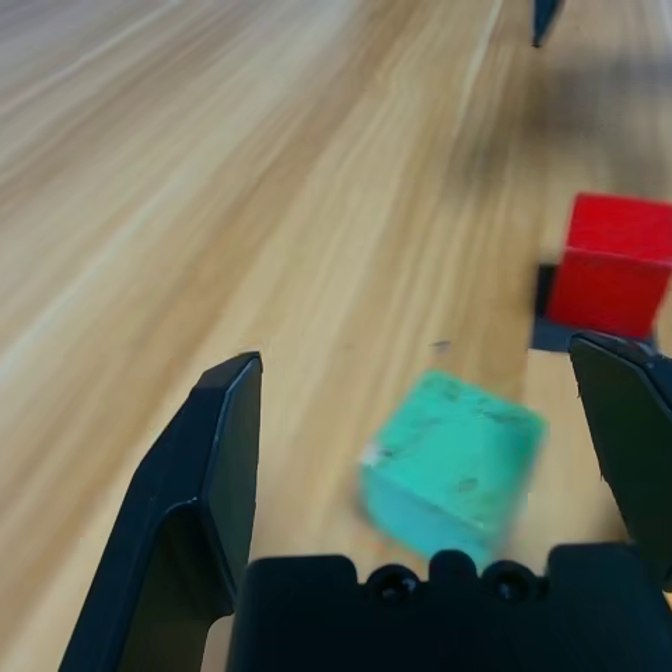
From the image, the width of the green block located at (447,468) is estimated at 4.1 cm.
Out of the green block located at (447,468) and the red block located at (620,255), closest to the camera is the green block.
